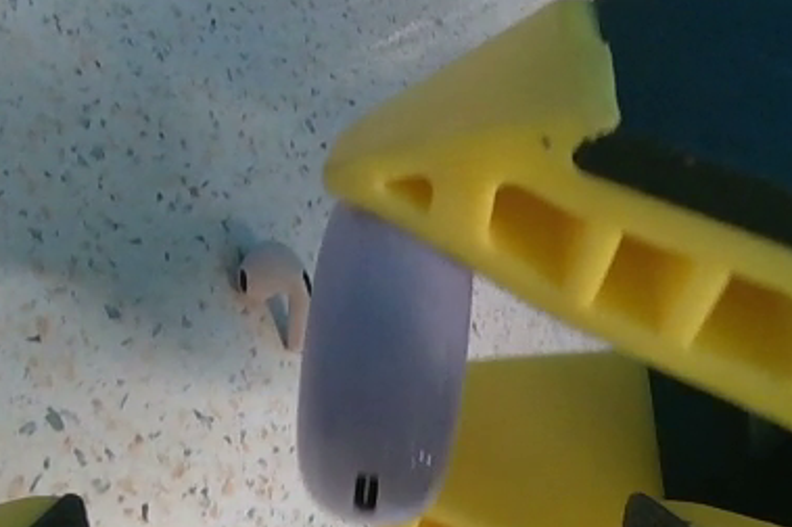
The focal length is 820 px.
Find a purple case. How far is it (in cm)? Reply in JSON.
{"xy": [383, 358], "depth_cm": 9.6}
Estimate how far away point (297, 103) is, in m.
0.245
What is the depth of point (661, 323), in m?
0.085
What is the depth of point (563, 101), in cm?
8.1
